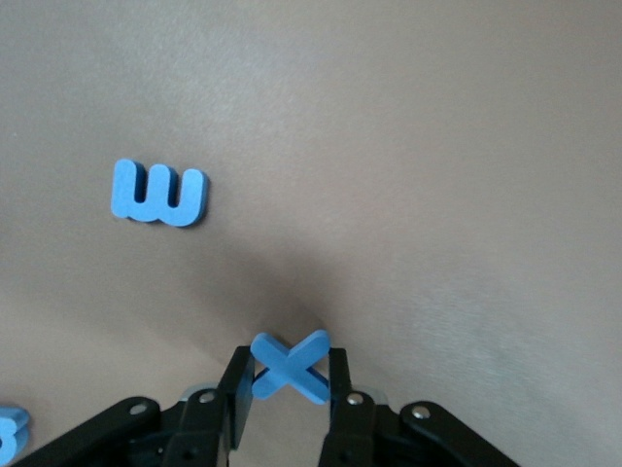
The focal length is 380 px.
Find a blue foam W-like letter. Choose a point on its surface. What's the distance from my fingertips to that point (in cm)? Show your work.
Where the fingertips would meet: at (290, 380), depth ≈ 16.4 cm
Blue foam W-like letter: at (150, 206), depth ≈ 15.3 cm
Forward = object depth - fingertip depth = 15.3 - 16.4 = -1.1 cm
Right of the fingertips ≈ -5.7 cm
Down from the fingertips ≈ -7.5 cm
Distance = √(forward² + right² + down²) = √((-1.1)² + (-5.7)² + (-7.5)²) = 9.5 cm
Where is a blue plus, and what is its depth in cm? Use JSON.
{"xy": [288, 365], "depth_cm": 15.7}
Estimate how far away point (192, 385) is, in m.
0.169
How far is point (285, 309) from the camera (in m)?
0.166
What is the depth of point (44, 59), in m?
0.153
